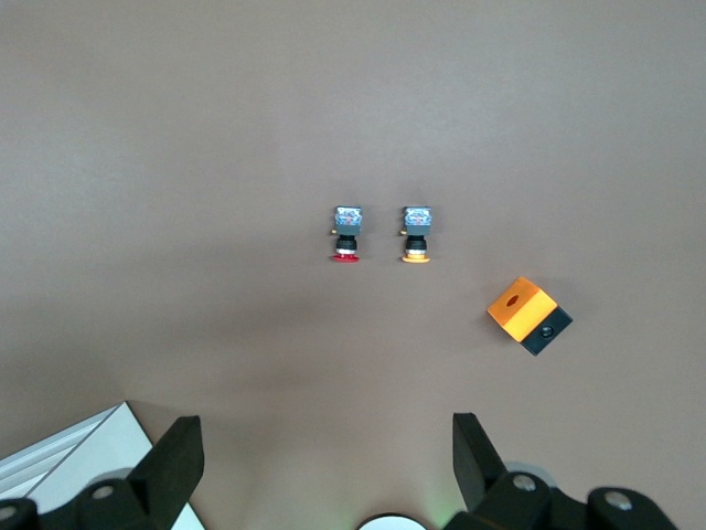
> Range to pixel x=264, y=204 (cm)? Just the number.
60.8
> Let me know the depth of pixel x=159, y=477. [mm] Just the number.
117
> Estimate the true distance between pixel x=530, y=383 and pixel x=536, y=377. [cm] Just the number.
1.5
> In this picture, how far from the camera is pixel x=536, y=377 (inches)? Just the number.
25.9
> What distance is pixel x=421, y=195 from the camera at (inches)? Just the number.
23.6
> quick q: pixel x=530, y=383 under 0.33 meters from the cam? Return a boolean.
False
